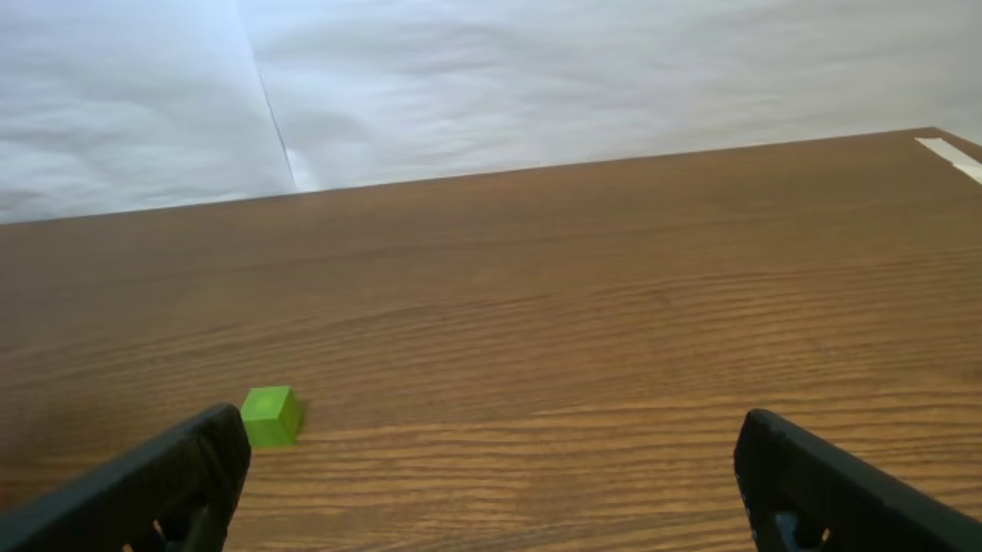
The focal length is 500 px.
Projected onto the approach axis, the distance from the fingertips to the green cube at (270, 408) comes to 13.1 cm.
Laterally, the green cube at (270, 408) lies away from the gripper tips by 14.1 cm to the left.
